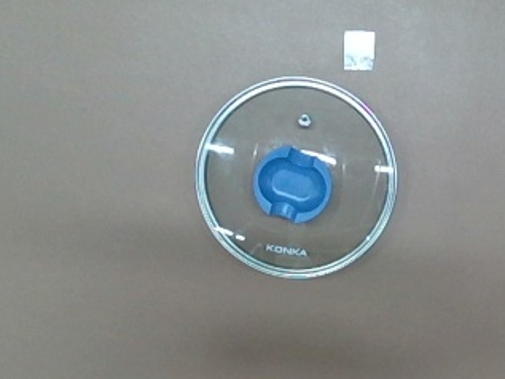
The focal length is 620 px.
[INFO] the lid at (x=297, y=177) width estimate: 17 cm
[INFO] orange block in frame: No
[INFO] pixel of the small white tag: (x=362, y=46)
